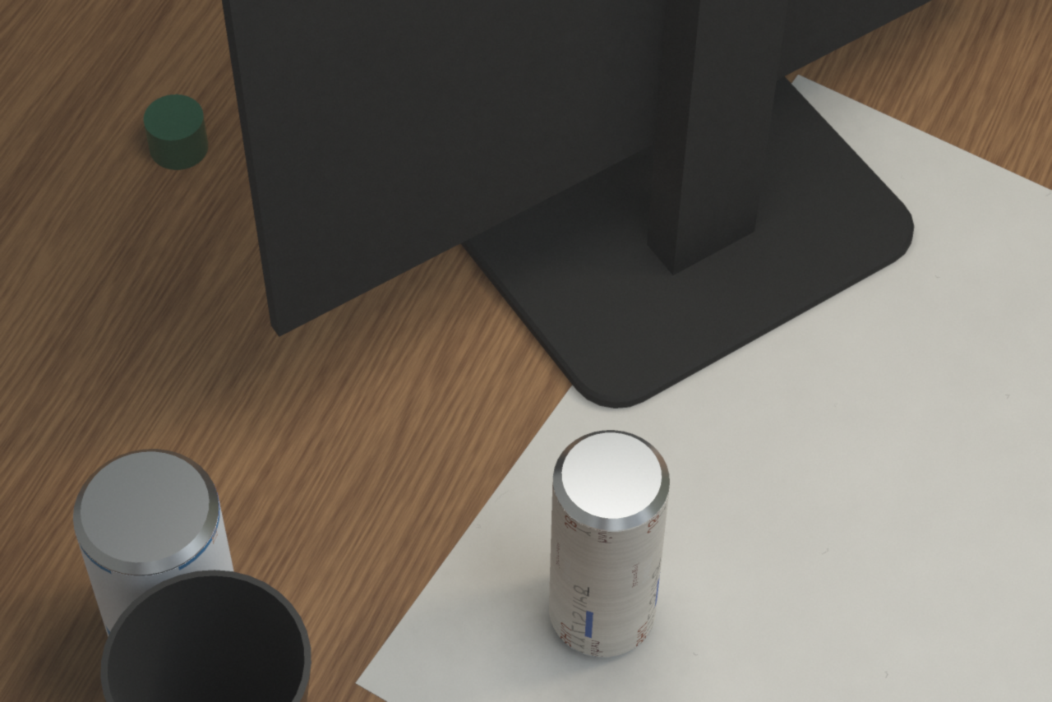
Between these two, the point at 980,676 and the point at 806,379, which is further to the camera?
the point at 806,379

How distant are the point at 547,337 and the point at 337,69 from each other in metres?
0.274

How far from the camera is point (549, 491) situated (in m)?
1.192

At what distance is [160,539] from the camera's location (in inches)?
40.80

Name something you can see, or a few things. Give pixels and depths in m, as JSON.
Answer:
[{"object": "cylinder", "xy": [176, 131], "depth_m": 1.291}]

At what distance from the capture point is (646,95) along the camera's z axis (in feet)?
3.808

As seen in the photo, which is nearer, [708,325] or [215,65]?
[708,325]

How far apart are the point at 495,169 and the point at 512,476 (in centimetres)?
16.7

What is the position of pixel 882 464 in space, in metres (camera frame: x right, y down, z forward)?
(0.185, 0.059, 1.202)

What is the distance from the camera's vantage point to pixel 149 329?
1.248 m

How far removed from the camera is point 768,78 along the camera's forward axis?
116.3 centimetres

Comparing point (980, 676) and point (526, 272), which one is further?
point (526, 272)

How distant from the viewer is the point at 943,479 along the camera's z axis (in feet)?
3.928

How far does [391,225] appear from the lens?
1115 mm

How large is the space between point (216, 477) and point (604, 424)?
204mm

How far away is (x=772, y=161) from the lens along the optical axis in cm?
130.2

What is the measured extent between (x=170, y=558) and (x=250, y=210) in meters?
0.313

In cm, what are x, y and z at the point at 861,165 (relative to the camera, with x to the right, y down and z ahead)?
(18.9, -10.4, 130.0)
